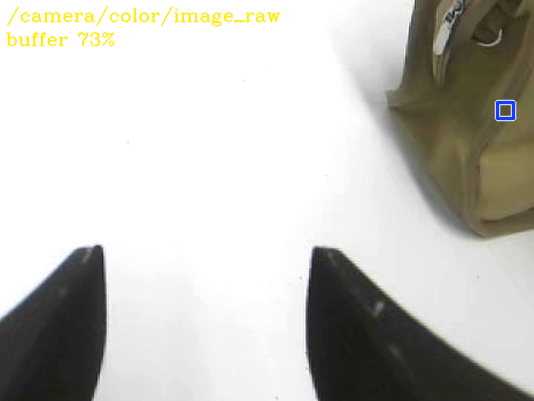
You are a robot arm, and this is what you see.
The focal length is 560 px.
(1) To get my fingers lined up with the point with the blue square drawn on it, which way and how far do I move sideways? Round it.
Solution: Right: 18 centimeters.
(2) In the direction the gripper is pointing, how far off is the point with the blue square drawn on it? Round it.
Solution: 22 centimeters.
